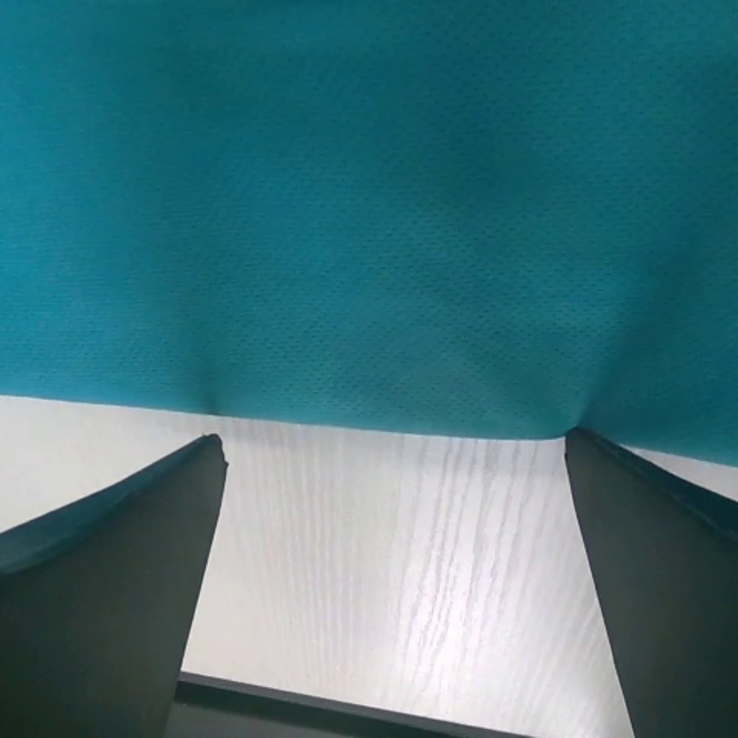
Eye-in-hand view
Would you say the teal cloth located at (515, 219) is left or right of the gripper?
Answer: Right.
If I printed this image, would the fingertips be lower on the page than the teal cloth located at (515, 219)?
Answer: Yes.
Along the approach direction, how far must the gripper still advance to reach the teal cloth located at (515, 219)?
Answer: 1.0 inches.
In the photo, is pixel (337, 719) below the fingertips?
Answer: Yes.
